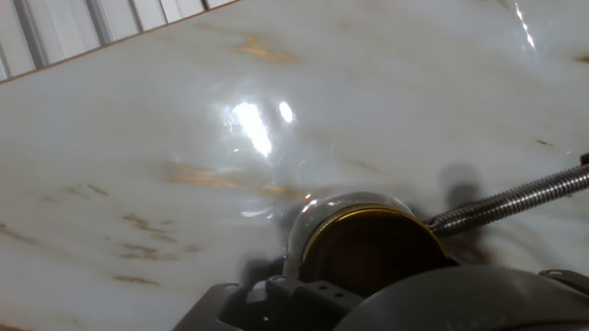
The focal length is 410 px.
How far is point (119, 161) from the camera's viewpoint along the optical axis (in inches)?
10.82

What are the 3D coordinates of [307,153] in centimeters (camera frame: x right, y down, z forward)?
(0.5, -1.0, 28.3)

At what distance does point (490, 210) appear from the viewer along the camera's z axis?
0.925 feet

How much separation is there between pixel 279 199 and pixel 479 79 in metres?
0.16

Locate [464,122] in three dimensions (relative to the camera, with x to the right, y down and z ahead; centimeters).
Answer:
(11.4, -3.1, 29.0)

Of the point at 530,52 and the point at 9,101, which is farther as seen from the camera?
the point at 530,52

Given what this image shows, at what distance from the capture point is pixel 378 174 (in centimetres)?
28.6

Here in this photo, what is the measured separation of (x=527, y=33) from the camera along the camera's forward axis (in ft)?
0.96

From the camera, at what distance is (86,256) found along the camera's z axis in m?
0.27

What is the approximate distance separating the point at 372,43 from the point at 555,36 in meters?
0.13

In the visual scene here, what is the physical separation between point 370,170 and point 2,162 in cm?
24.2

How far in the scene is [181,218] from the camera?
0.28m

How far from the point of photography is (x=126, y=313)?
0.901 feet

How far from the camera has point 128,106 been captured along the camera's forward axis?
27.5 cm

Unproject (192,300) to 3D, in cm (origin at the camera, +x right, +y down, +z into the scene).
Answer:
(-7.2, 8.9, 27.8)

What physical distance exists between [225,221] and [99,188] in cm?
8.5

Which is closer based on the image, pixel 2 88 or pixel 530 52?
pixel 2 88

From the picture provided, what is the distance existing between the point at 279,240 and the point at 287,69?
116 mm

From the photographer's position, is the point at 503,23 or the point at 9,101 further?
the point at 503,23

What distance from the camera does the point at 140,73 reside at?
10.86 inches

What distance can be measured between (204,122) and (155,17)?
76 millimetres
